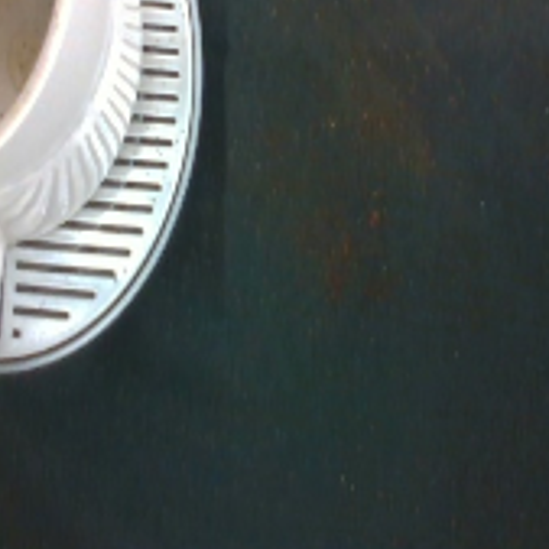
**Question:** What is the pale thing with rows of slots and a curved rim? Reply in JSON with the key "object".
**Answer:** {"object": "slotted tray or grate with a rounded edge"}

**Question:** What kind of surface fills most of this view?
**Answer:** It is a dark, greenish-black flat surface with some reddish-brown smudges and small specks.

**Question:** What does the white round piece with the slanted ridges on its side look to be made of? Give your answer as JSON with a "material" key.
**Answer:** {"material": "plastic or ceramic, by the look of it"}

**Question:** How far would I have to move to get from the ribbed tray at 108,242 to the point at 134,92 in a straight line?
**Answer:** 3.8 cm.

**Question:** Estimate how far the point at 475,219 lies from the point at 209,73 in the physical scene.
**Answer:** 11.5 cm.

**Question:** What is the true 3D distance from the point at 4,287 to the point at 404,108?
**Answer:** 16.3 cm.

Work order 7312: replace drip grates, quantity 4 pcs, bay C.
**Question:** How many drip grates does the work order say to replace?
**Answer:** The work order calls for 4 pcs.

